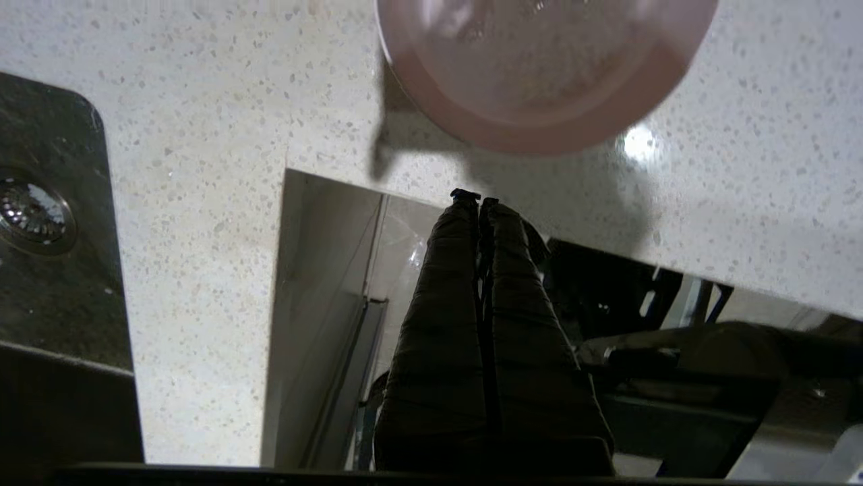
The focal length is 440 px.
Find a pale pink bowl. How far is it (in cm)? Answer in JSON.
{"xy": [539, 68], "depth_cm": 20.3}
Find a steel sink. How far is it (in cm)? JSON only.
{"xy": [40, 215], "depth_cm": 52.0}
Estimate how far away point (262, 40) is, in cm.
20.6
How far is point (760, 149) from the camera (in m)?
0.218
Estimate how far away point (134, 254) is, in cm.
27.3
